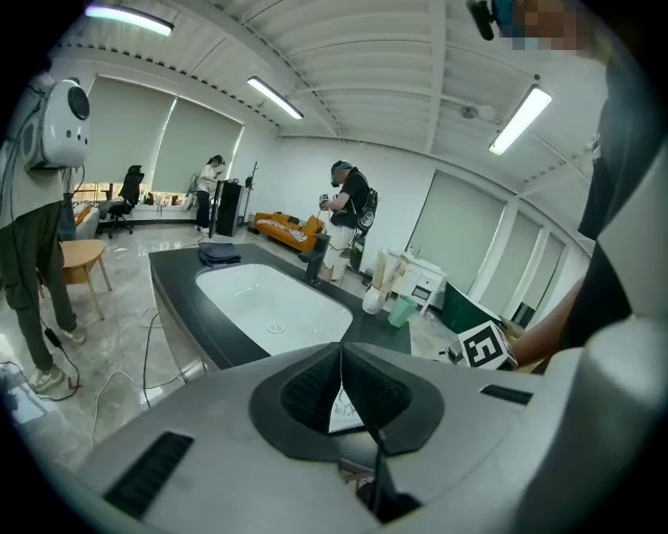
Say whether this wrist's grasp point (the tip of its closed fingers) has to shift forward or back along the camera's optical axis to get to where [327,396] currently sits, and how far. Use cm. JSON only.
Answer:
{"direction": "back", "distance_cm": 2.6}

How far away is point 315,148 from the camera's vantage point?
10.810 ft

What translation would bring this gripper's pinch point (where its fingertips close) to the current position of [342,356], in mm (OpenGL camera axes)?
(-3, -9, 9)

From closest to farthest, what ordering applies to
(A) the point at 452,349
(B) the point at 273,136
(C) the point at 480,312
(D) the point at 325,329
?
1. (A) the point at 452,349
2. (D) the point at 325,329
3. (C) the point at 480,312
4. (B) the point at 273,136

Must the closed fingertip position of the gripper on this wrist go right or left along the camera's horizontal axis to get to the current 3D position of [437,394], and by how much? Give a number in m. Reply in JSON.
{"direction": "right", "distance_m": 0.031}

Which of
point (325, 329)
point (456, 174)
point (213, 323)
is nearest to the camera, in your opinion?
point (213, 323)

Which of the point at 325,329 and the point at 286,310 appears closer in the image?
the point at 325,329

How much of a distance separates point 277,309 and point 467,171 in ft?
12.359

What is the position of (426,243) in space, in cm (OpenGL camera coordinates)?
(175.9, 45.4, -282.4)

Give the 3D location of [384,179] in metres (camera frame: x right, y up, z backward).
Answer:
(0.979, 1.765, -2.890)

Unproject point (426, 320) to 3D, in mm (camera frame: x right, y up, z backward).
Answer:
(1464, -882, -2292)

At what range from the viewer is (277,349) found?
16.49 inches

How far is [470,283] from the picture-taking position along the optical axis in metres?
2.585

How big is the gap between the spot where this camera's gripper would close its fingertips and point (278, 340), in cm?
43.7

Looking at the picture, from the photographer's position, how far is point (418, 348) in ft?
5.176

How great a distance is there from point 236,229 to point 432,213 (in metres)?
4.357

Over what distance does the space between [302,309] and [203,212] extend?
11.151 feet

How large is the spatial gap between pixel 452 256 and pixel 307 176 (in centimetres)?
365.2

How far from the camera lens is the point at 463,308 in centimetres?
204.8

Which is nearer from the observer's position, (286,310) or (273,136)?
(286,310)

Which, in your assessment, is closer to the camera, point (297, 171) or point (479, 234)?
point (479, 234)

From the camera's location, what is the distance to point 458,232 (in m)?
2.544

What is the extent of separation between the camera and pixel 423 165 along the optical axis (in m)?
2.547

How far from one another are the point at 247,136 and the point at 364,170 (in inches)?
116.35

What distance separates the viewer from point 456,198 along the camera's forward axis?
2451 mm

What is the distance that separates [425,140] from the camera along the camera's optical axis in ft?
7.251

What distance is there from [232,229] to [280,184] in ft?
5.976
